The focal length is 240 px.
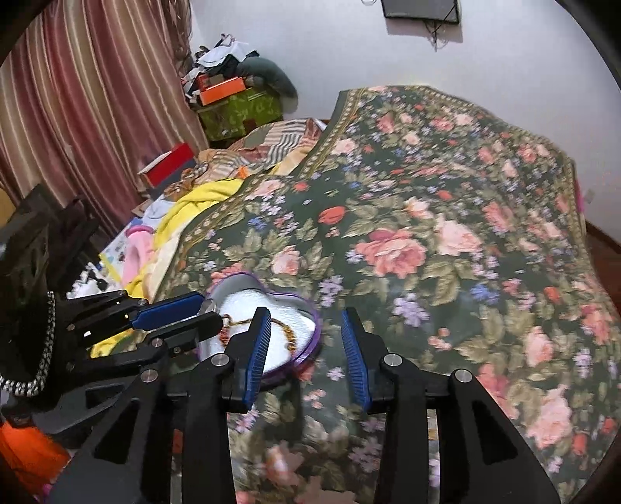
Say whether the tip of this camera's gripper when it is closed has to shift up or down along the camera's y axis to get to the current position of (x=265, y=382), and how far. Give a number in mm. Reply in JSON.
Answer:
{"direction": "down", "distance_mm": 60}

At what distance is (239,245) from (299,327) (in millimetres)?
138

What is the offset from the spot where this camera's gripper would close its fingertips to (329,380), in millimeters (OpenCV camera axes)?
(20, 62, 41)

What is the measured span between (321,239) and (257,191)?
15.0 centimetres

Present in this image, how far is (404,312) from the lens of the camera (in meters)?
0.173

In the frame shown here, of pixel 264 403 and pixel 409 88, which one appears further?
pixel 409 88

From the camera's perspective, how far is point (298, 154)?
1.908 ft

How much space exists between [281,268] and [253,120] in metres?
1.181

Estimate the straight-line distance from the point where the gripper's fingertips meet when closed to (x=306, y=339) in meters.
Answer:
0.047

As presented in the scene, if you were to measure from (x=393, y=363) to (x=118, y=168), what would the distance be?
180.1 cm

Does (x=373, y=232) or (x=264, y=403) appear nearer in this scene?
(x=264, y=403)

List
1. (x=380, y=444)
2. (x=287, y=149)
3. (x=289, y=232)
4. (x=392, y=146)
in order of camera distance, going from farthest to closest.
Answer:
(x=287, y=149)
(x=392, y=146)
(x=289, y=232)
(x=380, y=444)

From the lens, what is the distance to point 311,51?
1105mm

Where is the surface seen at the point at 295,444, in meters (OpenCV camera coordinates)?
(-0.006, 0.139, 0.138)

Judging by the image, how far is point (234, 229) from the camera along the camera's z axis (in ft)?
0.962

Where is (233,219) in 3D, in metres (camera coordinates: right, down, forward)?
(-0.092, -0.049, 0.308)

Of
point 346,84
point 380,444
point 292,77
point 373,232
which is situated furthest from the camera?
point 292,77

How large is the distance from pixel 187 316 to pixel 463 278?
0.227 meters

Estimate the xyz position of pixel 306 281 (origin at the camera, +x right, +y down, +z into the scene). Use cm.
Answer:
(0.4, 2.4, 23.1)

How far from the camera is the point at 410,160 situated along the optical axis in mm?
451

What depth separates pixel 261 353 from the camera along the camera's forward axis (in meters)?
0.093

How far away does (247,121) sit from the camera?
112.6 cm

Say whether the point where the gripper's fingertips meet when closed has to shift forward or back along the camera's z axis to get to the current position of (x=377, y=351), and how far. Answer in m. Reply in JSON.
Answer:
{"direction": "back", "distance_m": 0.045}

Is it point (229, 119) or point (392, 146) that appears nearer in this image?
point (392, 146)

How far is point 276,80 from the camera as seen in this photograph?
1.267 metres

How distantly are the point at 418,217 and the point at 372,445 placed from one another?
0.216 meters

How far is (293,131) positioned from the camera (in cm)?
94.2
